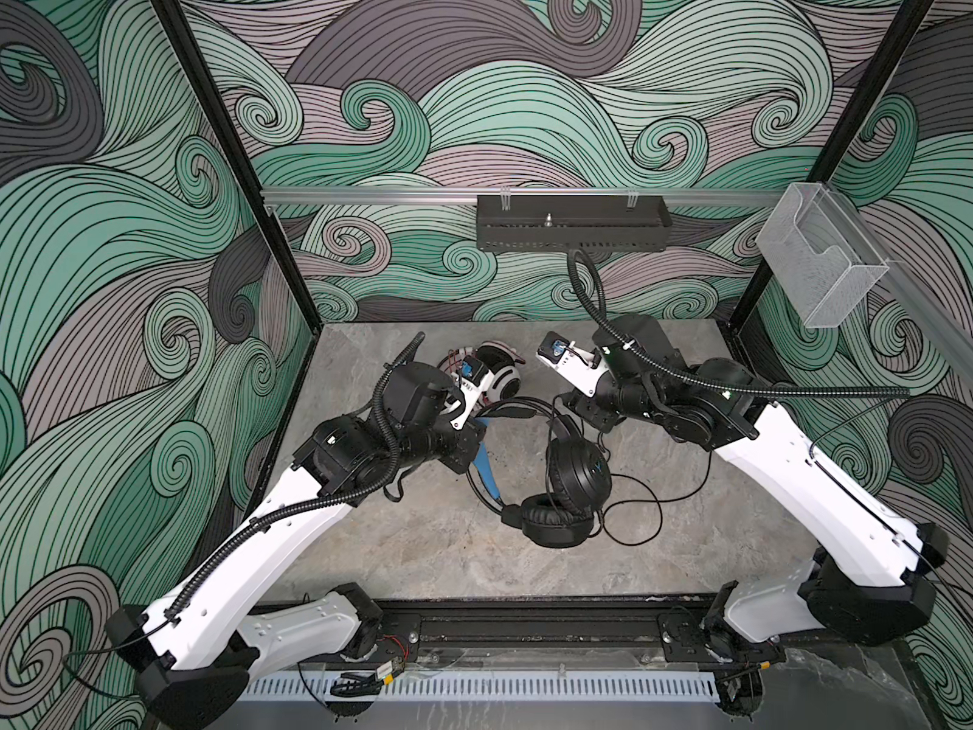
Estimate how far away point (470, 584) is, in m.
0.806
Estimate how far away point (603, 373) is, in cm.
57.2
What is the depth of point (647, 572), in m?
0.826
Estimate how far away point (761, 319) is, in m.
1.186
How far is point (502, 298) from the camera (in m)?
1.223
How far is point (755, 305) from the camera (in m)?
1.210
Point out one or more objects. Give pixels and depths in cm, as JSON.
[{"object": "black base rail", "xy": [660, 631], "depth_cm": 75.2}]
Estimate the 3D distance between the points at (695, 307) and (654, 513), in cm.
64.2
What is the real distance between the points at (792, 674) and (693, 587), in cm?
17.9
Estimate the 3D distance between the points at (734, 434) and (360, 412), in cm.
38.7
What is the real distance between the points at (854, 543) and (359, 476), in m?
0.462
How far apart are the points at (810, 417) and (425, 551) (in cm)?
88.8
